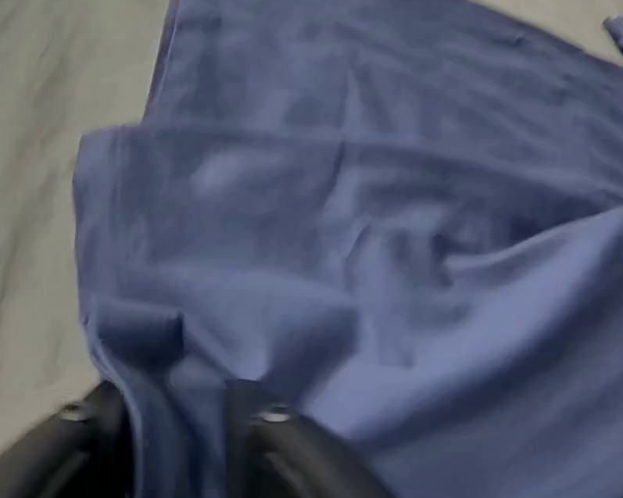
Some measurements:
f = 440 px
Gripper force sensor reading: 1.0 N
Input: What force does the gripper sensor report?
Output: 1.0 N
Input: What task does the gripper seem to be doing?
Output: It seems to be handling or folding a piece of blue fabric.
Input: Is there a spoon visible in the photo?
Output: No
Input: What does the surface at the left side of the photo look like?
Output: Pale, beige or greyish
Input: For point (13, 202) and the spot @ (442, 196), which is farther from the camera?
Output: the spot @ (442, 196)
